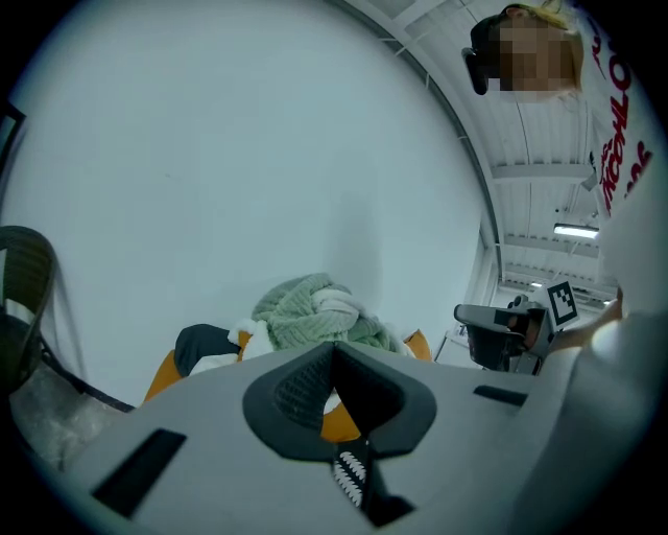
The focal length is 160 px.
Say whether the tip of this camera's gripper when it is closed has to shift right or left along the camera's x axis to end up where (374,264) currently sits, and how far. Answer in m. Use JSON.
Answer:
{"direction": "right", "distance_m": 0.172}

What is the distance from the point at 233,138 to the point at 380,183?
632 mm

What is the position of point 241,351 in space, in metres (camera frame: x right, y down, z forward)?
(-0.259, 0.246, 0.367)

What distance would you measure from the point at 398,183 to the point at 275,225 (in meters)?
0.661

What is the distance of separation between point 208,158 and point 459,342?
200.7cm

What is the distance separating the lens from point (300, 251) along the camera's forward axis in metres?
0.547

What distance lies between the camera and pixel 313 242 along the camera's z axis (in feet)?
1.866

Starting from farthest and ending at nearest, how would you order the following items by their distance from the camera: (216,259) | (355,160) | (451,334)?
1. (451,334)
2. (355,160)
3. (216,259)

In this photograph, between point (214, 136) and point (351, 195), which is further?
point (351, 195)

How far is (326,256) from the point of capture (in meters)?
0.598

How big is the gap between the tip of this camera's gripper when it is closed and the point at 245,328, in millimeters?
399

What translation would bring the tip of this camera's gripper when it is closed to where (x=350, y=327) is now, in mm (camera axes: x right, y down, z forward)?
(34, 133, 324)

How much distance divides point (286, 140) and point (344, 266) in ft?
1.744

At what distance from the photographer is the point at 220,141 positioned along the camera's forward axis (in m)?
0.370

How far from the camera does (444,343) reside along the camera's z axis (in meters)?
1.114

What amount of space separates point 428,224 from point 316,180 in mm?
780

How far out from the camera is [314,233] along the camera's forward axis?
1.859ft

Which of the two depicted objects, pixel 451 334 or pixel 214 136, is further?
pixel 451 334

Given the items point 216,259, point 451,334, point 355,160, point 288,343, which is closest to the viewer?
point 288,343

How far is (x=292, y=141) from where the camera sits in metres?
0.484

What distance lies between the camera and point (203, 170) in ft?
1.195

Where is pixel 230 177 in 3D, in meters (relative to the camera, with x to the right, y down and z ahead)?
(-0.331, -0.269, 0.409)

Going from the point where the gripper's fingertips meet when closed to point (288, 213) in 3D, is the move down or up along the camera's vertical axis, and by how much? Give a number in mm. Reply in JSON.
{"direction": "up", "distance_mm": 220}

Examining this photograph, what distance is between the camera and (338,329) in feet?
1.244

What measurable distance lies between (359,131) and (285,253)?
65.4 centimetres

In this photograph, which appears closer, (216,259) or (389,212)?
(216,259)

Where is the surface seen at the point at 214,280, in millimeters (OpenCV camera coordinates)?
(-374, 56, 421)
